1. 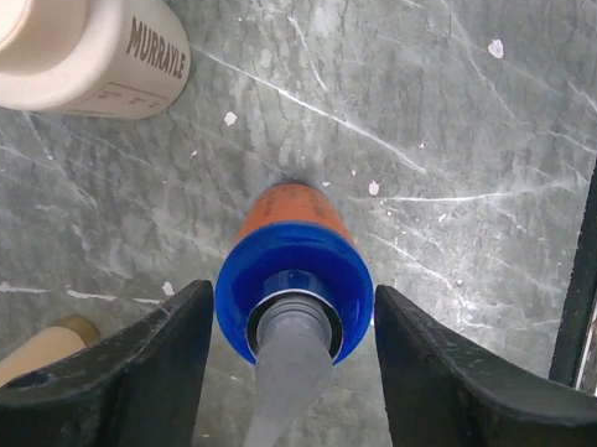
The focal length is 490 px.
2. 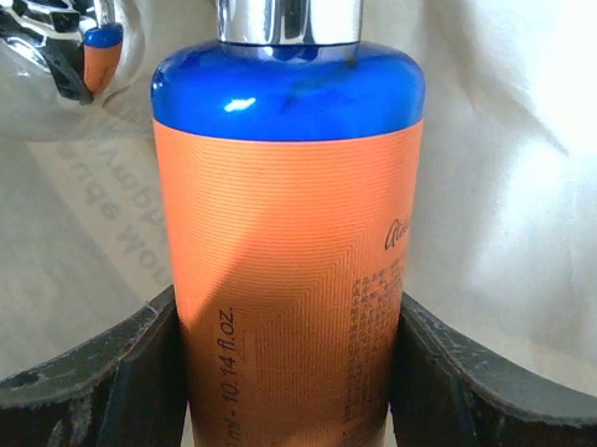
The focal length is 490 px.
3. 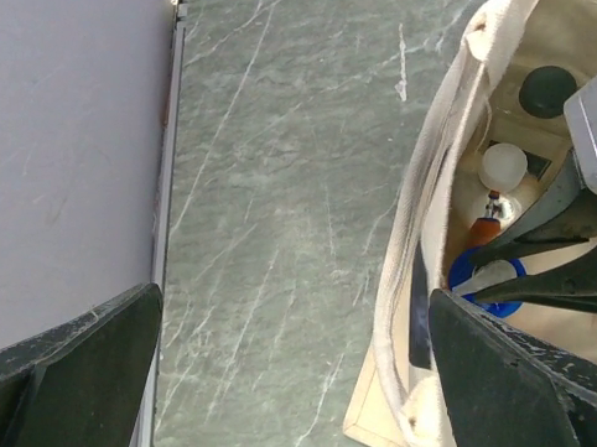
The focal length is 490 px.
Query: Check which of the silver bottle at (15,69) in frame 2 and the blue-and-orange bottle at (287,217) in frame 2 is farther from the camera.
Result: The silver bottle.
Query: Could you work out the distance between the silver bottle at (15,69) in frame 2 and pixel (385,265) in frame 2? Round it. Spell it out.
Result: Eleven centimetres.
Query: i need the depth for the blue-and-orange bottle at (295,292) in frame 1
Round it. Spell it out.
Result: Fourteen centimetres.
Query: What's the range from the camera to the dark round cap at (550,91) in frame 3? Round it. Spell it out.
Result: Thirty-four centimetres.
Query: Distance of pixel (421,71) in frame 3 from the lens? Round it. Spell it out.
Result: Fifty-six centimetres.
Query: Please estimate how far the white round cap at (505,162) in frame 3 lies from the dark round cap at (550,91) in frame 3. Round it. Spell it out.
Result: Six centimetres.
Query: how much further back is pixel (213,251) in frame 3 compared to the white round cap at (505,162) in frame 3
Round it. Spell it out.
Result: Twenty-one centimetres.
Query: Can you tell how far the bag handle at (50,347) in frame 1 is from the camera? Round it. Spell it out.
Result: Twenty-seven centimetres.
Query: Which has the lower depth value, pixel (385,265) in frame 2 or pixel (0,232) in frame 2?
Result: Pixel (385,265) in frame 2.
